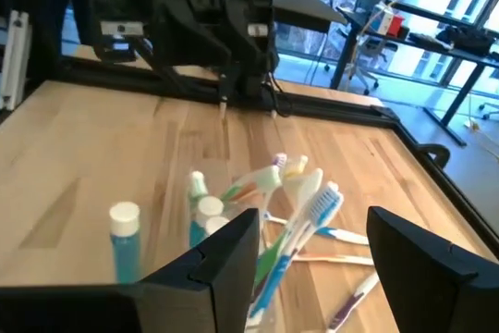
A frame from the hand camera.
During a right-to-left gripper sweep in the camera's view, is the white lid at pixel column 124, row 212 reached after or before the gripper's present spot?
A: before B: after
B: after
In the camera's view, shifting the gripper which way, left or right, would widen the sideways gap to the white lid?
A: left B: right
B: right
